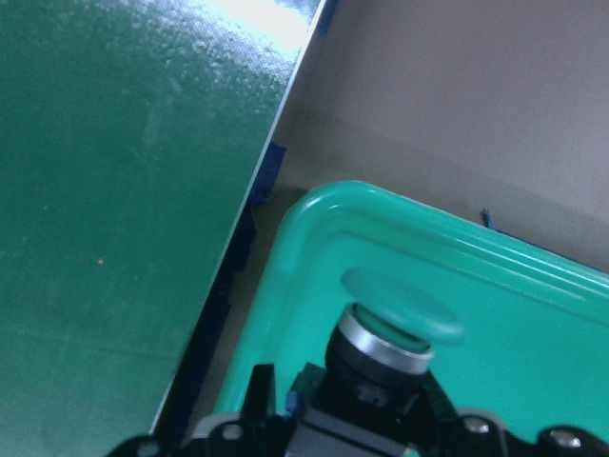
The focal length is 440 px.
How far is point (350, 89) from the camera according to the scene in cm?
20.0

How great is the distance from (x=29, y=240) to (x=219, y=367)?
10.8 cm

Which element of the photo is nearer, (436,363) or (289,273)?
(289,273)

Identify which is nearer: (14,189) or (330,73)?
(14,189)

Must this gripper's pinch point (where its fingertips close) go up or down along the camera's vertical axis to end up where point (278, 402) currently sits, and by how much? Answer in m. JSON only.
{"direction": "down", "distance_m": 0.023}

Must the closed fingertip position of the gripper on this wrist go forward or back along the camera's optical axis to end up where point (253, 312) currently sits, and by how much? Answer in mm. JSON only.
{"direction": "forward", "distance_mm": 19}

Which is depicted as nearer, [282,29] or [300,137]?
[282,29]

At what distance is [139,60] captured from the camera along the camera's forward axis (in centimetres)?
12.0

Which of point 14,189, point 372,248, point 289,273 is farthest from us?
point 372,248

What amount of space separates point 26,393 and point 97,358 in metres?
0.023

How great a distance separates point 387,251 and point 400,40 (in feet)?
0.315

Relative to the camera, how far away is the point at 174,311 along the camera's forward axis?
0.128 metres

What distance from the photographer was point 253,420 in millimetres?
119

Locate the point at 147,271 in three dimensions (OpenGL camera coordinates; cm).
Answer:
(-4.5, -1.2, -12.6)

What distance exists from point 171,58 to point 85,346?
8.5 cm

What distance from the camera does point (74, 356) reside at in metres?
0.127

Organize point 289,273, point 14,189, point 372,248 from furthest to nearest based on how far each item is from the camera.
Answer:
point 372,248 > point 289,273 > point 14,189

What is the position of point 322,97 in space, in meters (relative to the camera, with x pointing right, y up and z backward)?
(0.007, 0.059, -0.199)

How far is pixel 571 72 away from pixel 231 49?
173 mm

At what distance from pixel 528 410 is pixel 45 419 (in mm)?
214

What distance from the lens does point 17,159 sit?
0.119 m

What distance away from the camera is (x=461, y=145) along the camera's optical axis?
208mm

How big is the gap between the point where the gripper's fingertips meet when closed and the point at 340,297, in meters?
0.052

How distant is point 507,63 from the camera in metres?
0.206

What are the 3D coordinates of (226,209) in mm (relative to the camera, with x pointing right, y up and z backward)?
(-23, 5, -127)

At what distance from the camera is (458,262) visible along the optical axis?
20.0 centimetres

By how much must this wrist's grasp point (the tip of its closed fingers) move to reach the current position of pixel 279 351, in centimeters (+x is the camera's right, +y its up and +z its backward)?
(-2.4, 0.1, -4.5)
